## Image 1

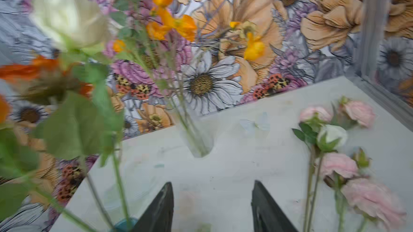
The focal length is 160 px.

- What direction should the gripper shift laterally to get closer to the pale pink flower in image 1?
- Right.
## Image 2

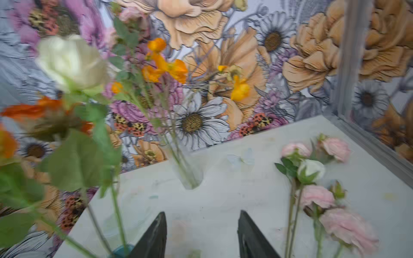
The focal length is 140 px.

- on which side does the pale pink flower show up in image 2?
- Right.
